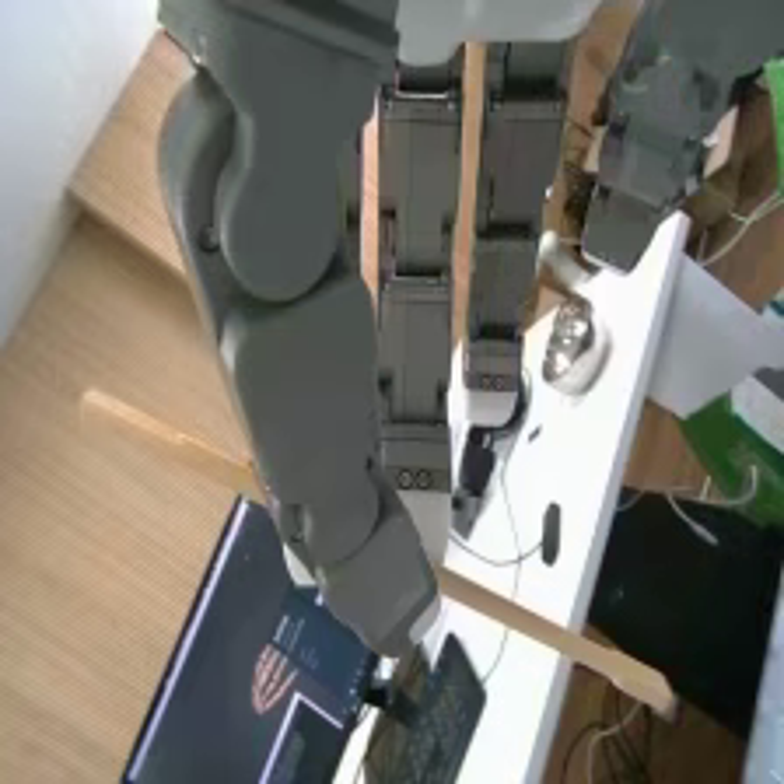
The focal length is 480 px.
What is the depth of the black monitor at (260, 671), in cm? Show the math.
Real size: about 31.8 cm
Opposite edges: (179, 638), (354, 711)
Apparent size = sqrt((354 - 179)^2 + (711 - 638)^2) = 190 px
Depth = focal length * real size / apparent size = 480 * 31.8 / 190 = 80.3 cm
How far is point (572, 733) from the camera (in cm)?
148.1
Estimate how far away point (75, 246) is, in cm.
247.2
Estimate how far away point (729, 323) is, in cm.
65.0
